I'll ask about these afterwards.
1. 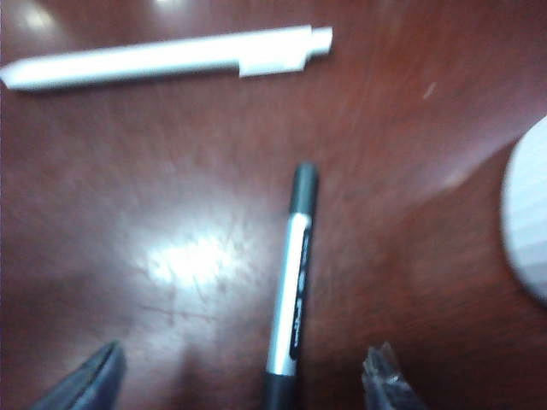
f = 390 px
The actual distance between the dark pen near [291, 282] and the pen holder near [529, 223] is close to 0.084 metres.
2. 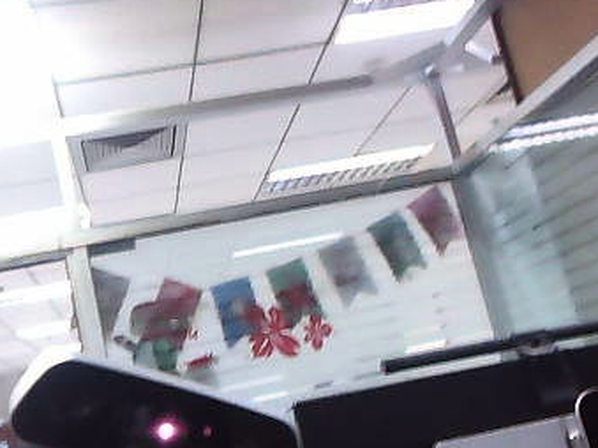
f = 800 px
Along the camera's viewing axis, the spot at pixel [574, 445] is 1.147 metres out.
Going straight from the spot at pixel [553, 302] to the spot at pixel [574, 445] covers 2.184 metres.
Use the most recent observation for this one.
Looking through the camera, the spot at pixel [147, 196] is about 4.628 metres away.
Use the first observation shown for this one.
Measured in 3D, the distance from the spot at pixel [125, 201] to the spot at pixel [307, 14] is 0.126 metres.
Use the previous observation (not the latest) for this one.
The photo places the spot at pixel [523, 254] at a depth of 0.136 metres.
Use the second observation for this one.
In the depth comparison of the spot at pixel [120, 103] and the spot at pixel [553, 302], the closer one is the spot at pixel [553, 302].
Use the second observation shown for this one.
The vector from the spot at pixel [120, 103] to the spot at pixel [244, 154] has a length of 0.848 metres.
